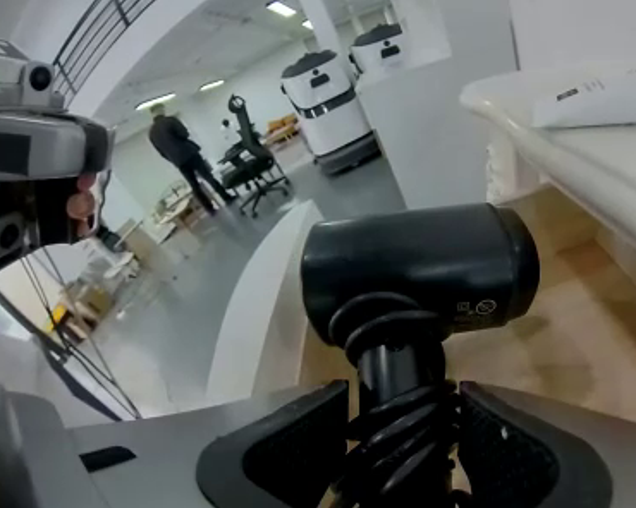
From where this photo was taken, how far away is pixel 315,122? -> Around 214.6 centimetres
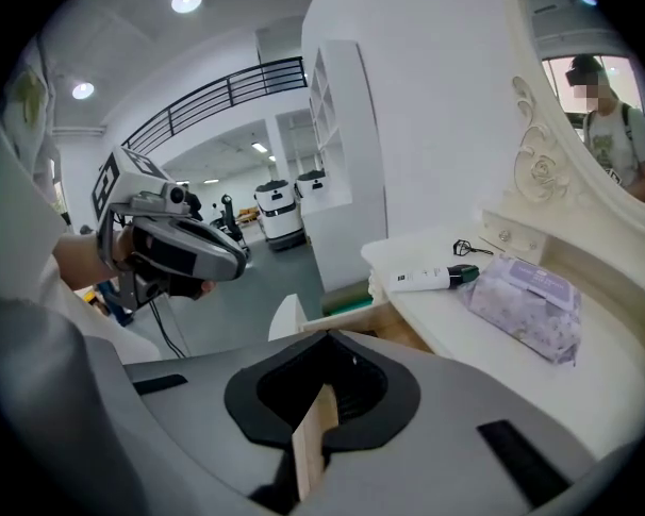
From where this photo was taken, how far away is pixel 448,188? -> Around 50.9 centimetres
